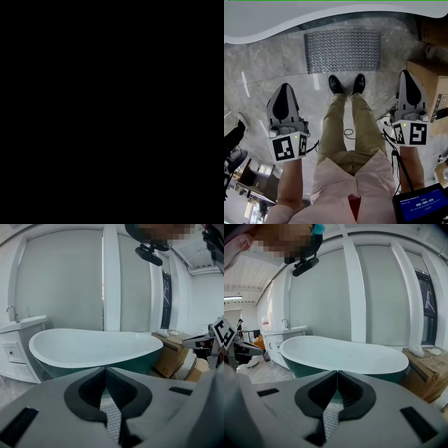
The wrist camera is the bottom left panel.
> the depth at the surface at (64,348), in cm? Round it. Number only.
64
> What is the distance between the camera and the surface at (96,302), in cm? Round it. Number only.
98
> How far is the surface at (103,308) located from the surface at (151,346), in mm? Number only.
862
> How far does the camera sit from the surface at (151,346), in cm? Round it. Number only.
87
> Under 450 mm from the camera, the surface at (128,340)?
no
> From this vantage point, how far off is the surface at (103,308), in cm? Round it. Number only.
104
